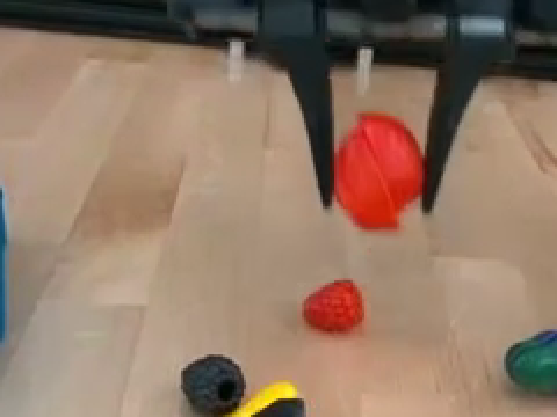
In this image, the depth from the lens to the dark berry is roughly 278 mm.
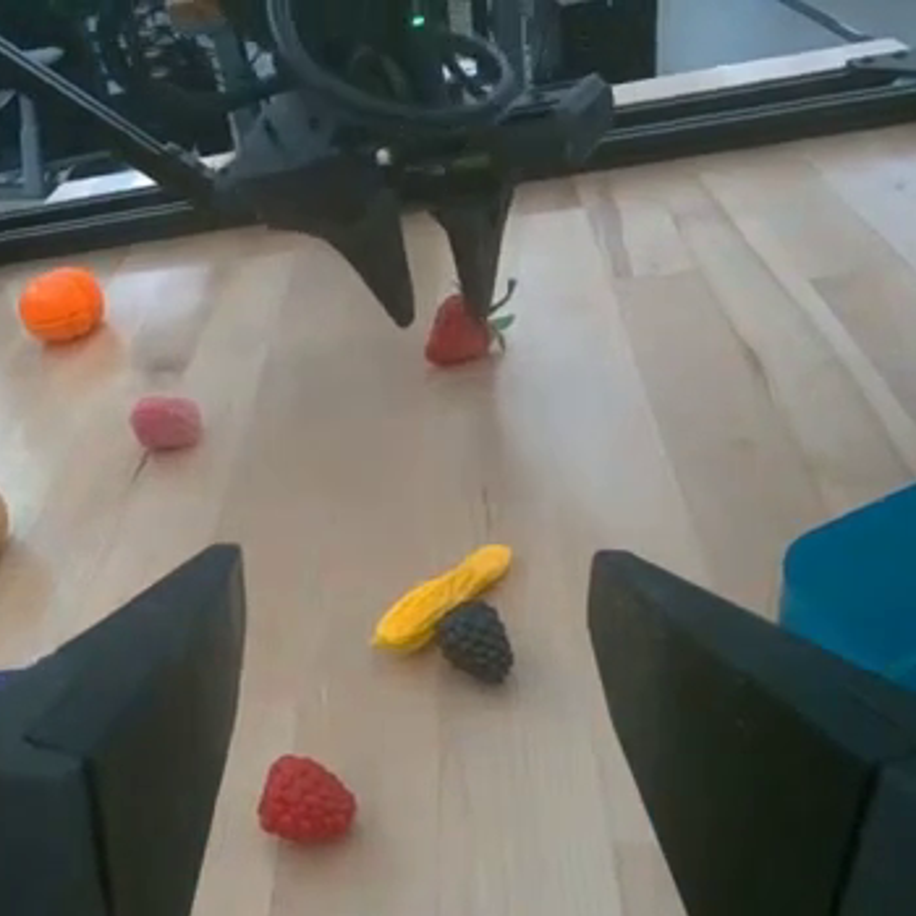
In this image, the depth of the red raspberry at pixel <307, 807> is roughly 240 mm.
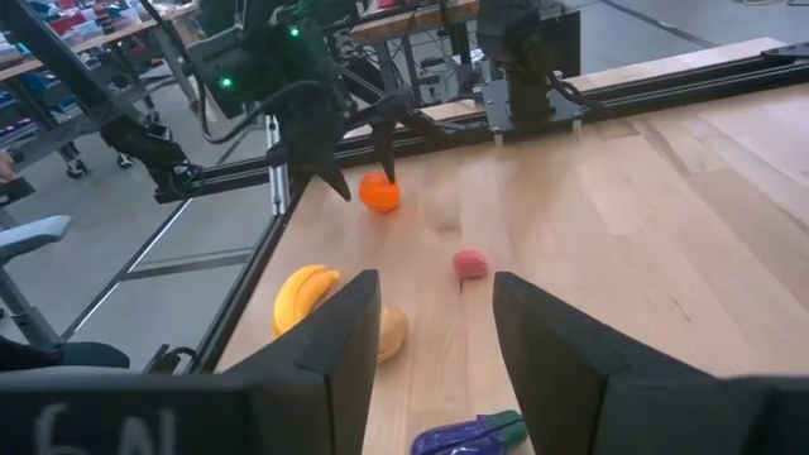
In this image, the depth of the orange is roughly 511 mm.
